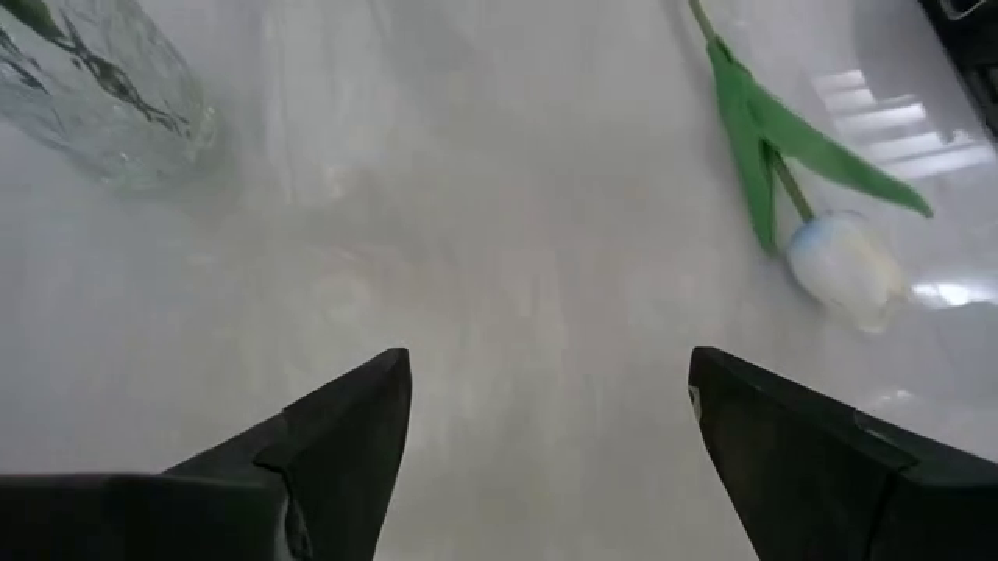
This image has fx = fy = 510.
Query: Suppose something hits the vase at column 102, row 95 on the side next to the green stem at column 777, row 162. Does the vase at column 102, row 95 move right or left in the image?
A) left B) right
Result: A
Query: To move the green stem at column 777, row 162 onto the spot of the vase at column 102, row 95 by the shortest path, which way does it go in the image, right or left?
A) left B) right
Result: A
